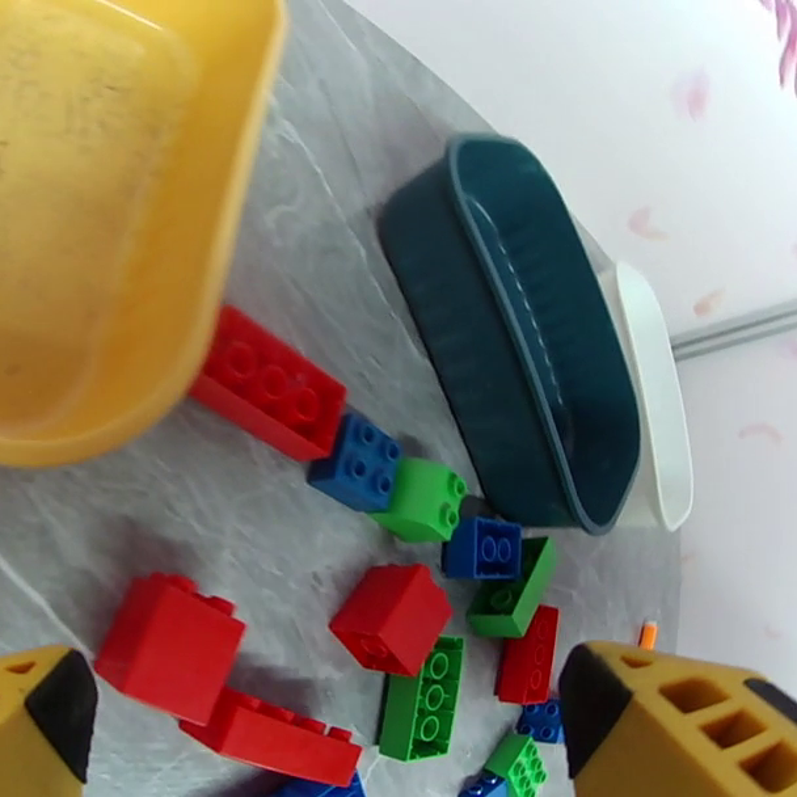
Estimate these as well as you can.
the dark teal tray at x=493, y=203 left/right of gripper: right
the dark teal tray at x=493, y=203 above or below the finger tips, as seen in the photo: above
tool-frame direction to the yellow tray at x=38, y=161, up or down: up
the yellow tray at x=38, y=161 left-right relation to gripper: left
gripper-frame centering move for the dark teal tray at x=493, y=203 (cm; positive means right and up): 12.0, 4.8
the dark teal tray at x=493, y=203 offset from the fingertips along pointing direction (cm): 34.3
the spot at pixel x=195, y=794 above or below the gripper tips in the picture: below
